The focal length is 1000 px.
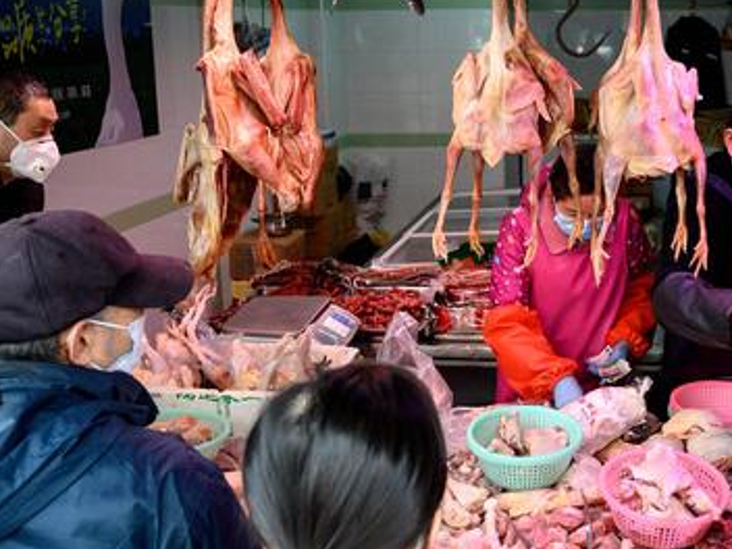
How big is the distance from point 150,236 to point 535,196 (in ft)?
12.7

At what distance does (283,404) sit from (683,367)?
270cm

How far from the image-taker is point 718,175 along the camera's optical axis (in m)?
3.50

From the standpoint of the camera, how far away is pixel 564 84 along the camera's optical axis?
283 centimetres

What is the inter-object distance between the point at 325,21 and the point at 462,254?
15.9 feet

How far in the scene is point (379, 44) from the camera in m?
10.3

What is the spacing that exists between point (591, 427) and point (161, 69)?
5015mm

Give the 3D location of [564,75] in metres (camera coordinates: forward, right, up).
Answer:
(2.82, 0.57, 0.57)

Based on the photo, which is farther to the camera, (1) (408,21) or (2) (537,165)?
(1) (408,21)

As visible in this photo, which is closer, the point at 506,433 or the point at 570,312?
the point at 506,433

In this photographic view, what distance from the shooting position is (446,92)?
10.2m

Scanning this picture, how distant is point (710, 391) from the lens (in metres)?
3.14

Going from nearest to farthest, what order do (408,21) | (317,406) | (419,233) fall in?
(317,406) → (419,233) → (408,21)

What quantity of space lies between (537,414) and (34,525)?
1.57 m

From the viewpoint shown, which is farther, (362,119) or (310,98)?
(362,119)

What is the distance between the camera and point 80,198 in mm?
5958

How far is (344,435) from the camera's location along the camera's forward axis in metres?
1.33

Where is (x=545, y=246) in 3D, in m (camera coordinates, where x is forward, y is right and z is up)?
(4.00, 0.73, 0.11)

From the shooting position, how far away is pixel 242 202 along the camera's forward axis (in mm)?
3238

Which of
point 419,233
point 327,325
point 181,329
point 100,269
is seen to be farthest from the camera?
point 419,233

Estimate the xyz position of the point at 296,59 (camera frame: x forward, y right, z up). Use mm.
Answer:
(3166, -220, 685)

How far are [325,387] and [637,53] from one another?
1802 millimetres

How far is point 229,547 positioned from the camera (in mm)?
1902
